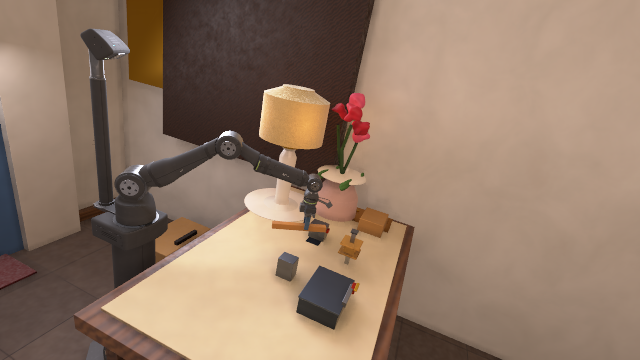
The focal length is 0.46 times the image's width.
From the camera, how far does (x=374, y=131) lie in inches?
77.24

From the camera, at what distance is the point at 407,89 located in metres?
1.823

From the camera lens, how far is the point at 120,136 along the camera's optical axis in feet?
9.063

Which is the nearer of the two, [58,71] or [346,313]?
[346,313]

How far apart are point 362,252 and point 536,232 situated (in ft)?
3.505

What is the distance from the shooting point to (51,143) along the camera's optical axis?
6.914ft

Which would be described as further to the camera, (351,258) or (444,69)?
(444,69)

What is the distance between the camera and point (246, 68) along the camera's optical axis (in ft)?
6.666

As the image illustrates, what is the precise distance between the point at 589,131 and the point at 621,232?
0.580m

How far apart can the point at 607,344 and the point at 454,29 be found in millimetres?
2036

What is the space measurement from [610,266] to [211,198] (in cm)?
271.3

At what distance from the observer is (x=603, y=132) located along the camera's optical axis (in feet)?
5.077

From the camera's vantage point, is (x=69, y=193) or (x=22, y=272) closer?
(x=22, y=272)

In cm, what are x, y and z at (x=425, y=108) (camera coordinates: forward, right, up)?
(181.6, 62.4, 42.3)

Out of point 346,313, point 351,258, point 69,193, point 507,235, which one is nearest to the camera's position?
point 346,313

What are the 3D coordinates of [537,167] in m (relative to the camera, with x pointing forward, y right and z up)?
(1.693, 1.199, 0.069)

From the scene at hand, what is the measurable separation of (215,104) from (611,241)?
2.542 meters

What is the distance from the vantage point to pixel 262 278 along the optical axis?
124.5cm

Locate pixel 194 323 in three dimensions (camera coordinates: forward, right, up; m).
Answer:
(0.992, -0.405, -0.463)

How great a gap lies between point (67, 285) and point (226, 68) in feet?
5.723

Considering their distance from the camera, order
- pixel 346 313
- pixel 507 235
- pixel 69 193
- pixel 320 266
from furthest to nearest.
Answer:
pixel 69 193 > pixel 507 235 > pixel 320 266 > pixel 346 313

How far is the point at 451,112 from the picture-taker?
1772mm

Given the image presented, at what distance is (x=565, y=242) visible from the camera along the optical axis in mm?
1745
